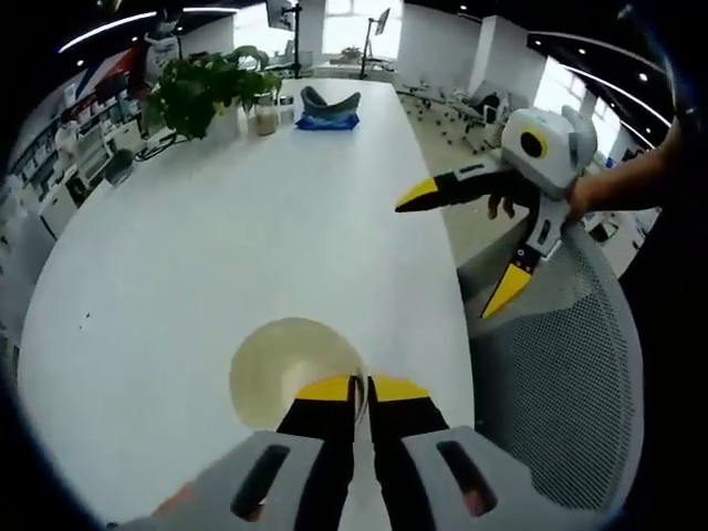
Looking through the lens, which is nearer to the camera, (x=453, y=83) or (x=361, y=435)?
(x=361, y=435)

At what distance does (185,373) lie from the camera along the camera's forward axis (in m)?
0.188

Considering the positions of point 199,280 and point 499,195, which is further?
point 199,280

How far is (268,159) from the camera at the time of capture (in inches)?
17.96

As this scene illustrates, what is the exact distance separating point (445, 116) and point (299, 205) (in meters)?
4.349

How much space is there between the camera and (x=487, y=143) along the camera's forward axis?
278.7cm

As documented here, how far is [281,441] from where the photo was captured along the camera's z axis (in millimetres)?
54

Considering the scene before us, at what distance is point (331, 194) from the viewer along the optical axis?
38.8 cm

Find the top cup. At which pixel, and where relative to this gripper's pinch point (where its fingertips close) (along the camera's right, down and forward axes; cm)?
(297, 371), offset (-3.3, 1.0, -0.4)

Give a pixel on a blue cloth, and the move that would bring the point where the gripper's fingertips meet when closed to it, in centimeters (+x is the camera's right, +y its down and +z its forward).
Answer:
[326,124], offset (-8.8, -44.0, 43.6)

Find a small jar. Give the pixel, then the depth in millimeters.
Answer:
(266,114), 517 millimeters

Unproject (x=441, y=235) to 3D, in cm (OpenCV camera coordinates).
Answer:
(13.0, -4.8, 35.3)

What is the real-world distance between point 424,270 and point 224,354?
0.882 ft

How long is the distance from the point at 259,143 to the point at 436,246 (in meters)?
0.511

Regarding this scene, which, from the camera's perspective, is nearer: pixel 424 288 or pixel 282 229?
pixel 424 288

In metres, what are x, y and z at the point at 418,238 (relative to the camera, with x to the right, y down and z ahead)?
(0.089, -0.040, 0.342)

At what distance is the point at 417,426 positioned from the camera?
0.066 meters

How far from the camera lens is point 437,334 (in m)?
0.252

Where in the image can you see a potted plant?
(206, 89)

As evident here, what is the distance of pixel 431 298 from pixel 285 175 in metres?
0.347

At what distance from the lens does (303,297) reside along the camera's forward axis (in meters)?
0.266

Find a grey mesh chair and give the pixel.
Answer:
[575, 364]
